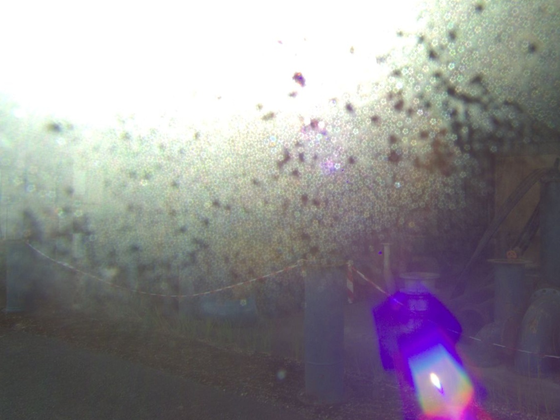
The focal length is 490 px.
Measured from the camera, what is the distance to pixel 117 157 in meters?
11.6

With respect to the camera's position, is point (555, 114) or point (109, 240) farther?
point (555, 114)

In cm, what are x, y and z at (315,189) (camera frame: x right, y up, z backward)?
(125, 69, -1670)

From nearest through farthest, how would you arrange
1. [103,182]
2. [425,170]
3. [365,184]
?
[103,182] → [425,170] → [365,184]

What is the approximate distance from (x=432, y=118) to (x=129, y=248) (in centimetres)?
1024

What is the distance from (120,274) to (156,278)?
1.12 m

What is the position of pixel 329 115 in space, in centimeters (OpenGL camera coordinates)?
(166, 301, -1588)

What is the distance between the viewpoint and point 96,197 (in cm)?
1173

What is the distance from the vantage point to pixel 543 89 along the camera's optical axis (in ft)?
38.8

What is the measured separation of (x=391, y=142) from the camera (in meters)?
19.3

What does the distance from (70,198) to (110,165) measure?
190cm

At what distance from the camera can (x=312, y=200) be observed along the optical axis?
1658cm

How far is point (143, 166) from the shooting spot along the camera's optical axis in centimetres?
1209

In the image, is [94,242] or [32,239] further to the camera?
[94,242]

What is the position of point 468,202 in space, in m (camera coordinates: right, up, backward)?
(7.29, 0.26, -17.99)

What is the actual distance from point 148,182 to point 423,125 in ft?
29.9

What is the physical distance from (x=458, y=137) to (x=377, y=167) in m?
4.27

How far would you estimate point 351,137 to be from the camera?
16851 millimetres

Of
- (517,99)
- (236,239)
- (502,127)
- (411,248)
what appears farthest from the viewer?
(502,127)

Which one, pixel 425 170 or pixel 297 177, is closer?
pixel 297 177

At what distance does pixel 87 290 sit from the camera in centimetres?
778

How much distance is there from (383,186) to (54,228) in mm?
14019

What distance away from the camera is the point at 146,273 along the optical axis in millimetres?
9603
